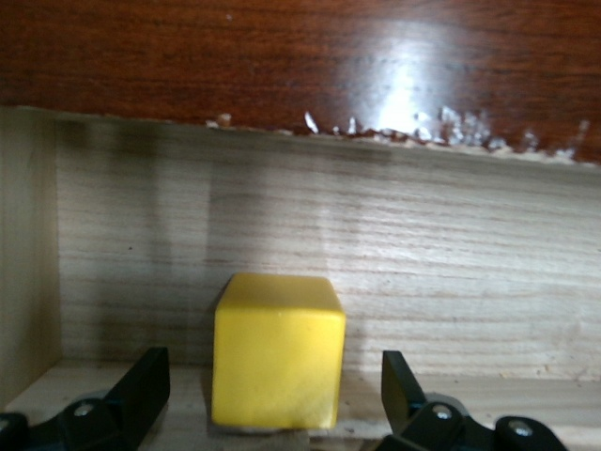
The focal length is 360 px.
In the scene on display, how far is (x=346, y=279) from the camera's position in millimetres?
186

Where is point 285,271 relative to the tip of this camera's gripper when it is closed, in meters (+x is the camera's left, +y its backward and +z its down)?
(-0.002, -0.021, -0.037)

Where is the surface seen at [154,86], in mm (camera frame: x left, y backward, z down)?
(36, -87, -34)

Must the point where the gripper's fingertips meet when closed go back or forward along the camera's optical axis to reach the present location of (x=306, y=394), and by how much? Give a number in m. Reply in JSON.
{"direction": "back", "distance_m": 0.024}

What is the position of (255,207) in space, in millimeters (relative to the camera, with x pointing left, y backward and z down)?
(23, -179, -10)

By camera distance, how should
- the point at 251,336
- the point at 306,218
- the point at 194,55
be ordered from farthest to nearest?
the point at 306,218, the point at 251,336, the point at 194,55

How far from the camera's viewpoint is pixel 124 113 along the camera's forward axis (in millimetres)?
88

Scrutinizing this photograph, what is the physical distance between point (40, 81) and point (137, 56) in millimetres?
24

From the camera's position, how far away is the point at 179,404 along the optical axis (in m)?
0.157

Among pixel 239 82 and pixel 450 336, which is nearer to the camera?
pixel 239 82

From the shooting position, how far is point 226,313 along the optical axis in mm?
135

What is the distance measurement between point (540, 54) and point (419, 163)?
89 mm

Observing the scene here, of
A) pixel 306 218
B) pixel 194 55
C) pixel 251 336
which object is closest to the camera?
pixel 194 55

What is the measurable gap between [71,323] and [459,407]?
180mm

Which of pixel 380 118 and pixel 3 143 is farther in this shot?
pixel 3 143

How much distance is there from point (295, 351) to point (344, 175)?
0.087 metres

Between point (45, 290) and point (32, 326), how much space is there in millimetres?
17

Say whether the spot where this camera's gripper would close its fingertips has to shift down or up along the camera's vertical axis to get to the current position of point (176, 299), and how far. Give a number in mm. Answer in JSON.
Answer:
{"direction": "up", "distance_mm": 23}

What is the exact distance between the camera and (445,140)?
93mm

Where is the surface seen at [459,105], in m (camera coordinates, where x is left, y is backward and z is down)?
(-0.040, -0.092, -0.031)

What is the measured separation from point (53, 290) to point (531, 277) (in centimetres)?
24.3

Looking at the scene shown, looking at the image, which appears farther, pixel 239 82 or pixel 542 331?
pixel 542 331

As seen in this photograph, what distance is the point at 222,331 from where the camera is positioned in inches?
5.33

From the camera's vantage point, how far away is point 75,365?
180 millimetres

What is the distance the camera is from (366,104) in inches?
3.56

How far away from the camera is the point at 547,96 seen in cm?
9.3

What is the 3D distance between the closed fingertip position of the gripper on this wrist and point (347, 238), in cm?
6.7
